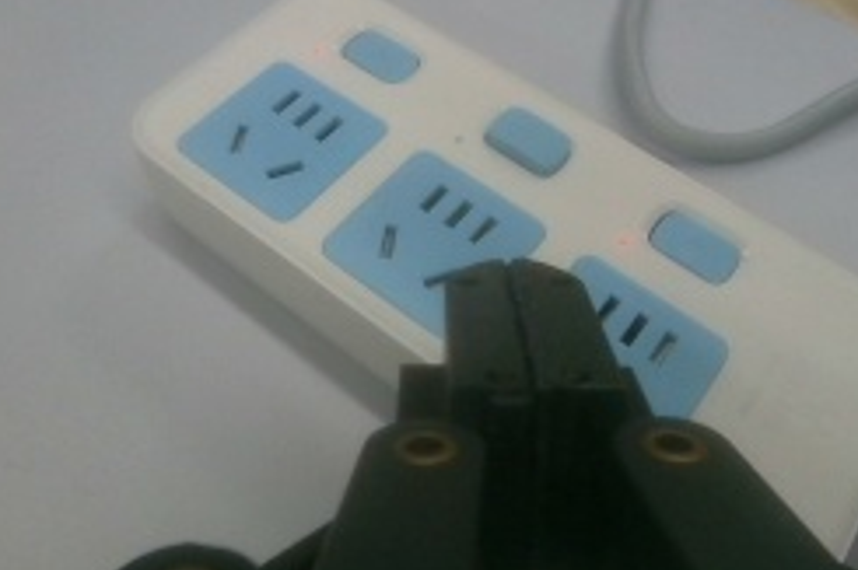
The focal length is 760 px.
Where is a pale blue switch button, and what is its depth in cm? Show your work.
Position in the image: (520, 138)
Endpoints: (494, 120), (566, 163)
Span in the image = √((566 - 494)² + (163 - 120)²) = 84 px
Actual span ≈ 1.9 cm
Depth = focal length · actual span / span in the image = 760 · 1.9 / 84 = 17.2 cm
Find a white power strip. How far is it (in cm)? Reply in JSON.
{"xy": [365, 162], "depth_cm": 16.4}
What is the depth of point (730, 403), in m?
0.14
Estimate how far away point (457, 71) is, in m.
0.18
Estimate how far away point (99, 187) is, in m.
0.19
